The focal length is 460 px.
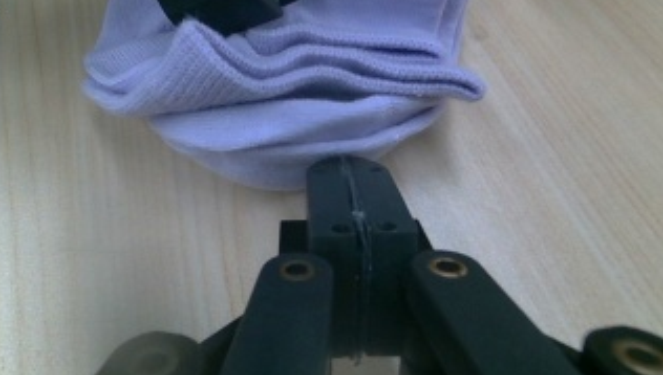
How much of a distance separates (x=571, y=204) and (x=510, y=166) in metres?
0.02

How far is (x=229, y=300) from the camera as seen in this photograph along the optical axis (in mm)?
108

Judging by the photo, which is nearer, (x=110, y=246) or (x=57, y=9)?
(x=110, y=246)

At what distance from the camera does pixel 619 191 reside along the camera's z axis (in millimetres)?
116

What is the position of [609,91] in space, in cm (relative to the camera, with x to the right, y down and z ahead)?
(7.7, -2.7, 13.0)

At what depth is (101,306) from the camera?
109 millimetres

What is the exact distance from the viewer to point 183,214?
11.9 cm

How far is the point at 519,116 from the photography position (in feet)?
0.42

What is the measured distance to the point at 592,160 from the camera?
12.0cm

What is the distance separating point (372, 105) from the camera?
0.11 metres

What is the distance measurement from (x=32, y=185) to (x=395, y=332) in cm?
11.1

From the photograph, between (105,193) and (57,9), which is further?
(57,9)

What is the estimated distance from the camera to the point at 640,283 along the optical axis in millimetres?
106

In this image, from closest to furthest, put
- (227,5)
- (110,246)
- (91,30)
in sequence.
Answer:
(227,5), (110,246), (91,30)

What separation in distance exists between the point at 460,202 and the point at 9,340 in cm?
11.5

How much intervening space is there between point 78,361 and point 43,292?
0.070 feet

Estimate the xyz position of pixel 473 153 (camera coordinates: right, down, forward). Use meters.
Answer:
(0.037, -0.009, 0.123)

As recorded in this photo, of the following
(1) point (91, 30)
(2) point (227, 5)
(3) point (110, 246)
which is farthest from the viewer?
(1) point (91, 30)

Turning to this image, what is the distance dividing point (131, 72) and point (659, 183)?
0.439ft

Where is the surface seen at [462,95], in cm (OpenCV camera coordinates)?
(3.2, -2.3, 11.3)

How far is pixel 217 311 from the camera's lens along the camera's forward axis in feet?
0.35

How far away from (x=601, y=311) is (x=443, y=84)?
0.06 m

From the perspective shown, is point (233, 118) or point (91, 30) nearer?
point (233, 118)
